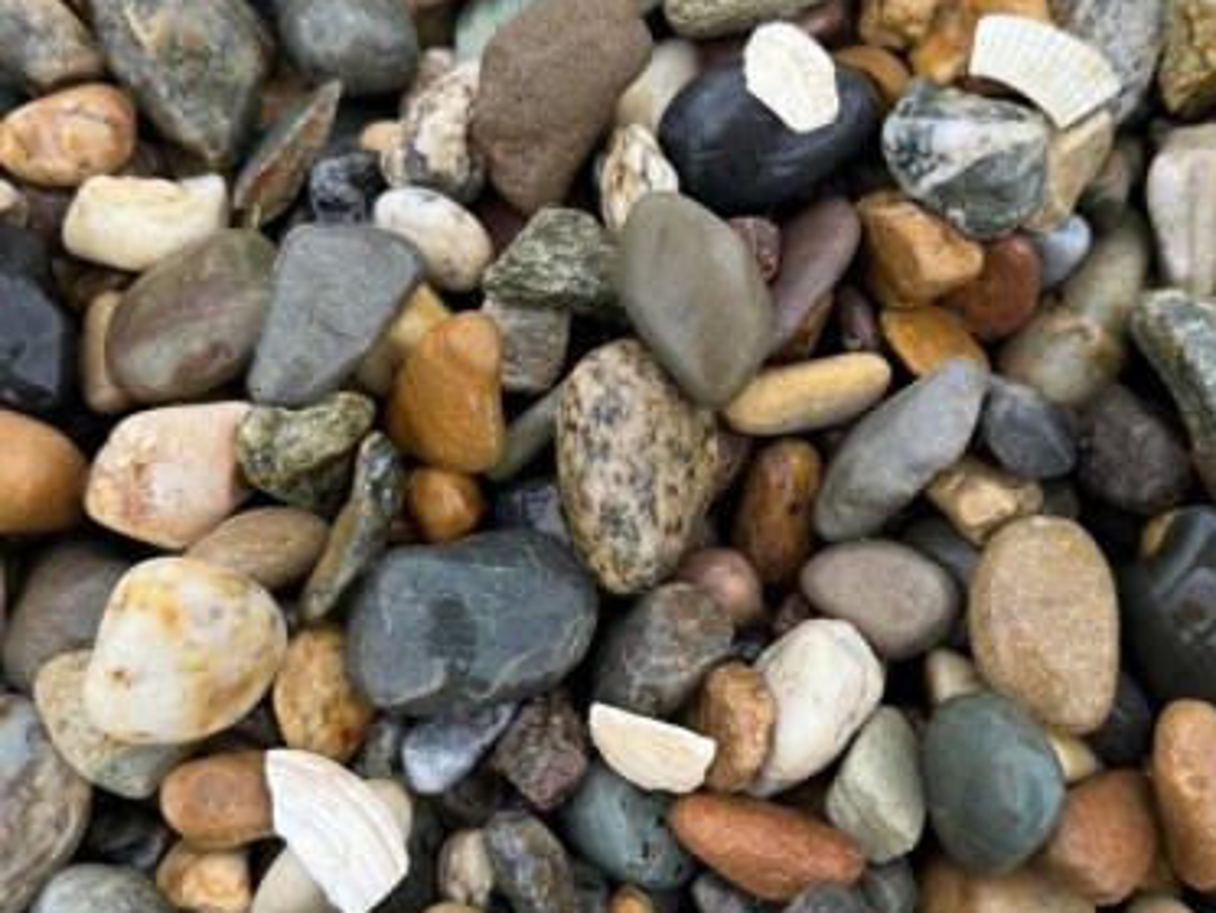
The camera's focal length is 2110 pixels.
**Question:** the cream colored stone near (180, 653) further than 20 inches from cam
**Answer:** No

**Question:** Find the depth of the tan pebble near (1048, 621). [inches]
**Answer:** 11.3

**Question:** At what distance from the camera does the spot at (471, 174) appear in inches?
**Answer:** 12.2

**Question:** If I'm looking through this camera, how far away is the spot at (154, 207) in inches?
**Answer:** 12.2

**Question:** Report the depth value at the spot at (1038, 125). [inches]
**Answer:** 11.8

**Question:** Tell me how far into the scene the spot at (366, 278) sits, measured from the camera. [inches]
**Answer:** 11.6

